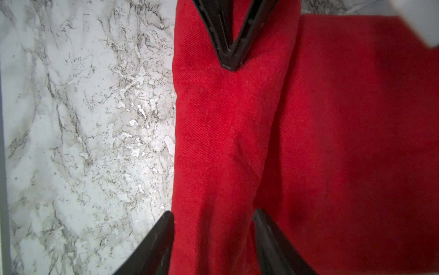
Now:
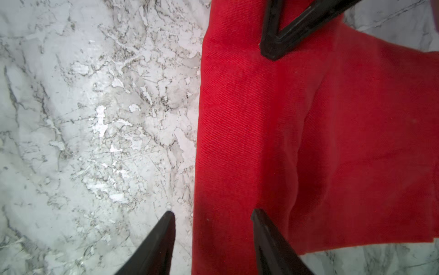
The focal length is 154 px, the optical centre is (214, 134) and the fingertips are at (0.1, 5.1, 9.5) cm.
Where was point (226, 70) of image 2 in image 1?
[189, 88]
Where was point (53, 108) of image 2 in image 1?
[81, 129]
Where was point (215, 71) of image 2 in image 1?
[181, 90]
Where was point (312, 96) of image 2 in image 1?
[276, 97]
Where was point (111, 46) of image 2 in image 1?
[117, 78]
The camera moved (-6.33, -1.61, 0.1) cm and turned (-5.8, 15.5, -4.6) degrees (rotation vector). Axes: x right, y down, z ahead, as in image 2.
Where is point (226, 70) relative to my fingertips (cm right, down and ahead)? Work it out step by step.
Same point in image 1: (189, 88)
Lens distortion: small
Corrected for the turn = (189, 88) rotated by (5.8, -15.5, 4.6) degrees = (146, 62)
Shift in x = 146 - 226 = -80 px
Pixels from centre = 146 - 214 = -68 px
Depth = (focal length × move right - pixels from centre × move ahead) / shift = (154 × (-6.33) - (-68) × 0.1) / (-80) = (-974.82 - (-6.8)) / (-80) = -968.02 / (-80) = 12.1 cm
Right of the camera ≈ 0.9 cm
Down from the camera ≈ -4.7 cm
From the fingertips = (right, down, depth) - fingertips = (0.9, -4.7, 12.1) - (0.1, 5.1, 9.5) = (0.8, -9.8, 2.6) cm
Between the fingers? no
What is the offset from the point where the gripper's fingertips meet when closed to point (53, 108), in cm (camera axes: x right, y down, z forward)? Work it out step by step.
Same point in image 1: (81, 129)
Lens distortion: small
Corrected for the turn = (81, 129) rotated by (5.8, -15.5, 4.6) degrees = (-18, 92)
Shift in x = -18 - 53 = -71 px
Pixels from centre = -18 - 214 = -232 px
Depth = (focal length × move right - pixels from centre × move ahead) / shift = (154 × (-6.33) - (-232) × 0.1) / (-71) = (-974.82 - (-23.2)) / (-71) = -951.62 / (-71) = 13.4 cm
Right of the camera ≈ -14.1 cm
Down from the camera ≈ -2.0 cm
From the fingertips = (right, down, depth) - fingertips = (-14.1, -2.0, 13.4) - (0.1, 5.1, 9.5) = (-14.2, -7.1, 3.9) cm
Between the fingers? no
